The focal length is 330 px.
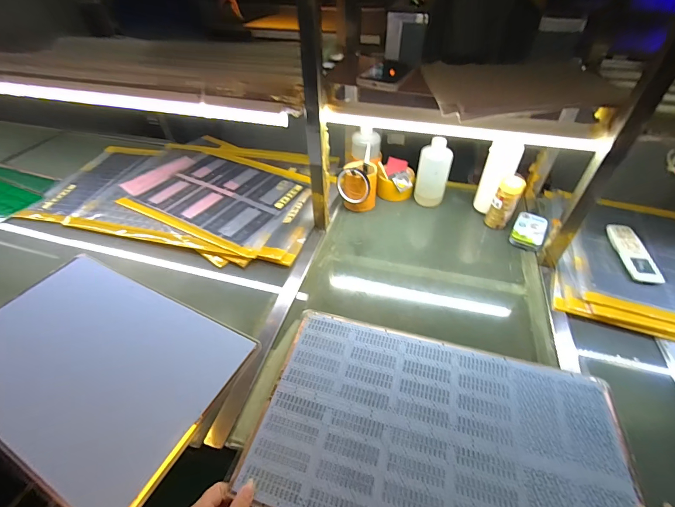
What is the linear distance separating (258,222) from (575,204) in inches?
25.64

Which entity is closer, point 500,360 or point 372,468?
point 372,468

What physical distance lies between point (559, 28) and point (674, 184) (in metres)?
0.77

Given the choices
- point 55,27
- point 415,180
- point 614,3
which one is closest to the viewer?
point 415,180

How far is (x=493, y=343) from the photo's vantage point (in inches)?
23.04

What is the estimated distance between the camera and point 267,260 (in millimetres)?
708

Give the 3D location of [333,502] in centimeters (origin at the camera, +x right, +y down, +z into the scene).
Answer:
(-0.6, 31.2, 41.1)

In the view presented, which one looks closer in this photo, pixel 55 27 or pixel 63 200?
pixel 63 200

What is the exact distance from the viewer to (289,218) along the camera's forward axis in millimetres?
798

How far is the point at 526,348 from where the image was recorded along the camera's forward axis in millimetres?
569

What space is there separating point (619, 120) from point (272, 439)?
0.70 meters

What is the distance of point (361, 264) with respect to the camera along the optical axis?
721mm

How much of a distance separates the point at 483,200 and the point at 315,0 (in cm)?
57.0

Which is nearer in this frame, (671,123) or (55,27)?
(671,123)

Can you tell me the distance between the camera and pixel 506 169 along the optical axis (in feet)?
2.42

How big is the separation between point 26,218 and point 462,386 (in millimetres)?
1074

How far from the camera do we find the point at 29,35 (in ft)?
5.36

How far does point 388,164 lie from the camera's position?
87.3 cm

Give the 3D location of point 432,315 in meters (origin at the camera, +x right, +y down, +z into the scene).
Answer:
(0.184, 0.121, 0.633)

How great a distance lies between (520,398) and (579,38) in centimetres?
135.5

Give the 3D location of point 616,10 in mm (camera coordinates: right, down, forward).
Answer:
(894, -778, 1047)

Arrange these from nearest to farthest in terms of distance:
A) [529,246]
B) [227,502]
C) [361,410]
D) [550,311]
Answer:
1. [227,502]
2. [361,410]
3. [550,311]
4. [529,246]

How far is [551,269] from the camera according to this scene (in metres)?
0.70
